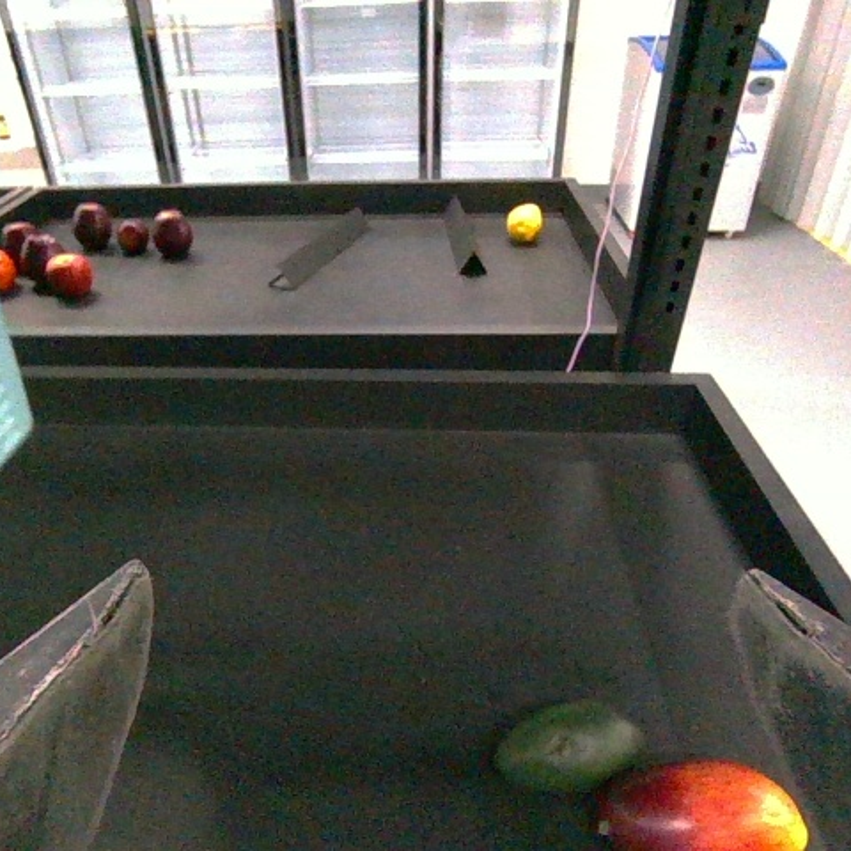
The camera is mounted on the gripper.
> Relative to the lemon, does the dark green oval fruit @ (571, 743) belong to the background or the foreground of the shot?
the foreground
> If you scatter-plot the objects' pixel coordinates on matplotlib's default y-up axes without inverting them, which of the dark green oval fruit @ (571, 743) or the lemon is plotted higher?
the dark green oval fruit
